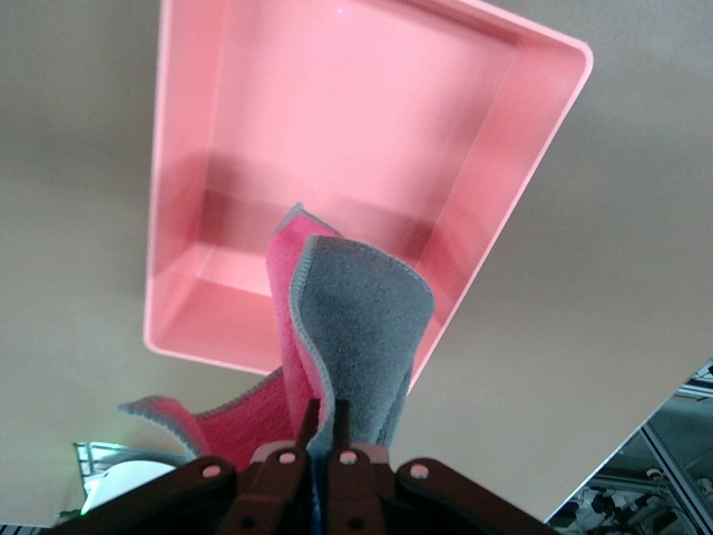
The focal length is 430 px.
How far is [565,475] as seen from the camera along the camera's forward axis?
666 millimetres

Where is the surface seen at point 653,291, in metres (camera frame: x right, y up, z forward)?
(0.323, -0.024, 0.469)

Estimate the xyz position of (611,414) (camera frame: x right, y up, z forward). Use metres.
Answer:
(0.344, -0.198, 0.584)

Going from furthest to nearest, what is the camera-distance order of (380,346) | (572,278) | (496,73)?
(572,278)
(496,73)
(380,346)

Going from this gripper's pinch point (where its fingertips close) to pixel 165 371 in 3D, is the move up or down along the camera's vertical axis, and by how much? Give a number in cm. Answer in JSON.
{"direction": "down", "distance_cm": 6.6}

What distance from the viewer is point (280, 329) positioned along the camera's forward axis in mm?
201

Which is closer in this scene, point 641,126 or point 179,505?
point 179,505

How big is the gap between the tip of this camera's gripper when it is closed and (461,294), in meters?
0.20

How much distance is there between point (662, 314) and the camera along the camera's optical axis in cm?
48.7

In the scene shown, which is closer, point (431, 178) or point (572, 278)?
point (431, 178)

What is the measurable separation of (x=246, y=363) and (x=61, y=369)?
0.978 feet

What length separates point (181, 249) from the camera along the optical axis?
1.236 ft

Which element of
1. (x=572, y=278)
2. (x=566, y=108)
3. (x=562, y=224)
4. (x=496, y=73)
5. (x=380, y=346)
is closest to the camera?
(x=380, y=346)

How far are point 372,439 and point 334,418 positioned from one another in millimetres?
25

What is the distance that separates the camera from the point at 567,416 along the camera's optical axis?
0.58 meters

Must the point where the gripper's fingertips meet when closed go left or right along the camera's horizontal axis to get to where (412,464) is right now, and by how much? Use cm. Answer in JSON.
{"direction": "right", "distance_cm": 2.5}

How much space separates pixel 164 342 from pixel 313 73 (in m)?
0.26

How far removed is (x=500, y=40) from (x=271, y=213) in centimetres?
24.2

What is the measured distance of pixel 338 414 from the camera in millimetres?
146

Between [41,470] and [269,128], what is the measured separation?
2.096 ft

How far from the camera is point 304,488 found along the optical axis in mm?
112

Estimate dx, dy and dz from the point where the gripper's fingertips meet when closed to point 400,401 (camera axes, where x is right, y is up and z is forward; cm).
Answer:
(2.8, 0.3, 2.0)

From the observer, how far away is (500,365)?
0.53 metres

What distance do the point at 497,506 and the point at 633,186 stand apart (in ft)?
1.31

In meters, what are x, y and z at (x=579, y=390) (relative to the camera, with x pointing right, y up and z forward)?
(0.286, -0.158, 0.556)

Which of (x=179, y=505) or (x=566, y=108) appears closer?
(x=179, y=505)

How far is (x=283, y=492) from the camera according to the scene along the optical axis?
0.10m
